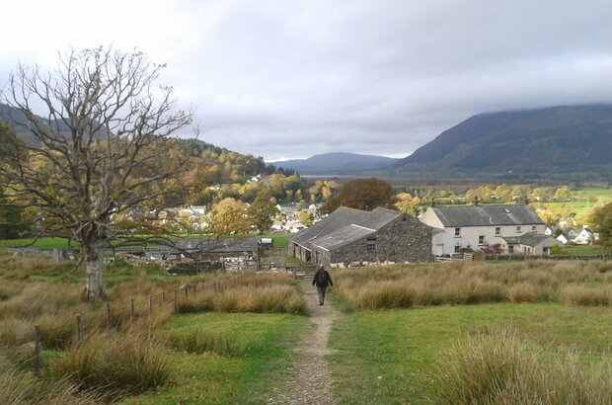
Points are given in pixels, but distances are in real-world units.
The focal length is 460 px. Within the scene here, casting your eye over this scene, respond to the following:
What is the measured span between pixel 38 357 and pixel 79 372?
36.9 inches

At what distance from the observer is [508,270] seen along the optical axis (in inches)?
942

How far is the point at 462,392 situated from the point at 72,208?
16.5 meters

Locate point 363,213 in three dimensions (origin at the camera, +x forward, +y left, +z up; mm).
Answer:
(44500, -5631, -1107)

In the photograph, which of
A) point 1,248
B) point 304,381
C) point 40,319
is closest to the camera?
point 304,381

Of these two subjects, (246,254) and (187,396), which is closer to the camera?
(187,396)

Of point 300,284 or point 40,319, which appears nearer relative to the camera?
point 40,319

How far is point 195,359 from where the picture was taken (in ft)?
27.9

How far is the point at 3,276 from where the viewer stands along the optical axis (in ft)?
78.9

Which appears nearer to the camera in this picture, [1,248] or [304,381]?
[304,381]

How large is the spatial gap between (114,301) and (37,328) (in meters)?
9.97

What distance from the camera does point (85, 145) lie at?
17422 mm

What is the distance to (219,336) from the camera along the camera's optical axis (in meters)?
9.68

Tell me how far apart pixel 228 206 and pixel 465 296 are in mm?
52275

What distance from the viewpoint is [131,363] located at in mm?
6645

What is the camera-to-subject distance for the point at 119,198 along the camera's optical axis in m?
18.2

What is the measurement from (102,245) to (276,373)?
12.1 m

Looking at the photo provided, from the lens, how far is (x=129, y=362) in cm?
667

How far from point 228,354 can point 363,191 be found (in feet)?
201

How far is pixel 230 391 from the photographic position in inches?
263

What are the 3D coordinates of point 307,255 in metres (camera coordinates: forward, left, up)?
(45.25, -0.15, -5.24)

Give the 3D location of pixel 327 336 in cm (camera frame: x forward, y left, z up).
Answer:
(1140, -53, -334)

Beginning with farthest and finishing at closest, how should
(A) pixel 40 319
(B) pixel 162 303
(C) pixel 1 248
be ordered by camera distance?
(C) pixel 1 248 → (B) pixel 162 303 → (A) pixel 40 319
